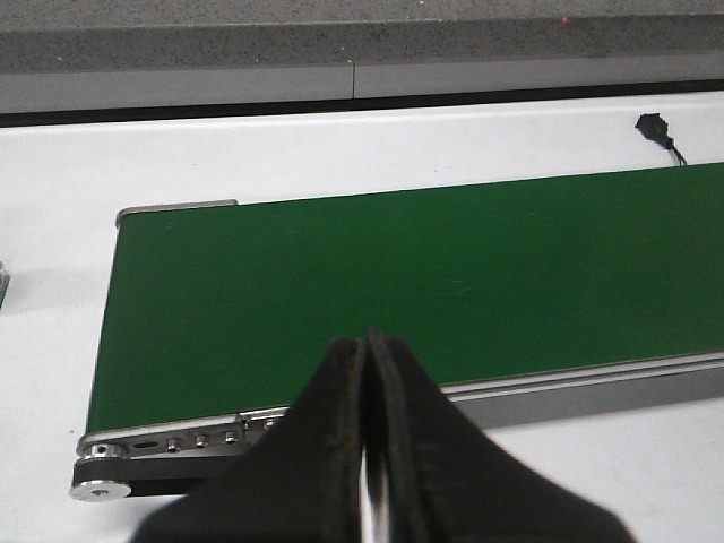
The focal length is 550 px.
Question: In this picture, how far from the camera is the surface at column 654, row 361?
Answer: About 31.8 cm.

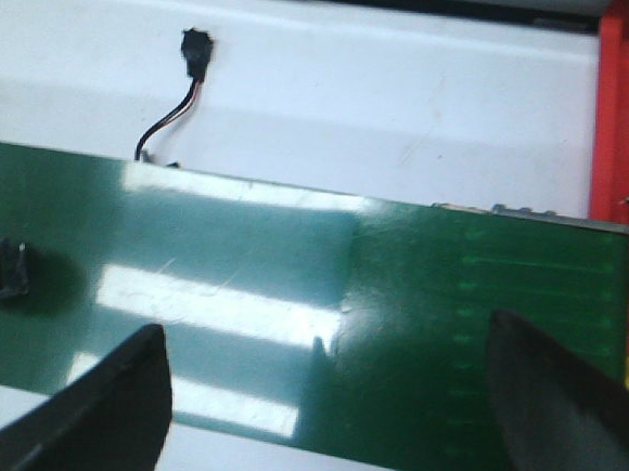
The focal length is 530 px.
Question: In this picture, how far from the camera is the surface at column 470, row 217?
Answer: About 30.5 cm.

